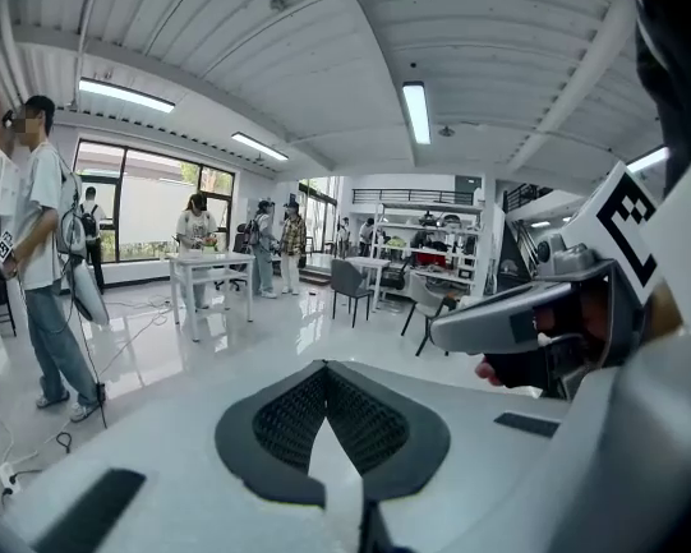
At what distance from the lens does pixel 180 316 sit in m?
1.828

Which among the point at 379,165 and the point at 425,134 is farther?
the point at 379,165

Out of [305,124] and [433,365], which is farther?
[305,124]

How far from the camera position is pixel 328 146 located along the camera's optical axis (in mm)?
3299

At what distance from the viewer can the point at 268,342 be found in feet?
5.749

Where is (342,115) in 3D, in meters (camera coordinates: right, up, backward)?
(0.018, 2.313, -2.277)

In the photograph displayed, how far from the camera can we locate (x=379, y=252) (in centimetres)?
365.0

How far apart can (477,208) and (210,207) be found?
548.9 centimetres

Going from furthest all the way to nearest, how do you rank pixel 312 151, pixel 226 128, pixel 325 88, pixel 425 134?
pixel 312 151 → pixel 226 128 → pixel 425 134 → pixel 325 88

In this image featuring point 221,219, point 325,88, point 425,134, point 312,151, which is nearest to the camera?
point 325,88

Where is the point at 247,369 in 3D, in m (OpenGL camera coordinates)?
(-0.752, -0.744, -1.318)

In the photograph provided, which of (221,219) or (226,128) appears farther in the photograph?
(221,219)

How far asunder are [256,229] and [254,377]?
219.7 cm

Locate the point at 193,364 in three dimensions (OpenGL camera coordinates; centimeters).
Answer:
(-118.2, -72.4, -119.1)

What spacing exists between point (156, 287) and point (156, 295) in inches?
18.76

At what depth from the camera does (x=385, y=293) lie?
3.661 meters

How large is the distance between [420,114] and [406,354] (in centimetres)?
252.8

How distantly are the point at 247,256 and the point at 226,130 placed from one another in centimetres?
267.2

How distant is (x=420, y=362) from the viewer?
176.0 centimetres

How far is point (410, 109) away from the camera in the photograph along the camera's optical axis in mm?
1587

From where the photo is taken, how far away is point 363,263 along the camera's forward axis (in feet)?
9.280

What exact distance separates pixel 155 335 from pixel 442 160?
206.89 inches

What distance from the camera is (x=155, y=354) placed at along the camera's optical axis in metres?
1.123
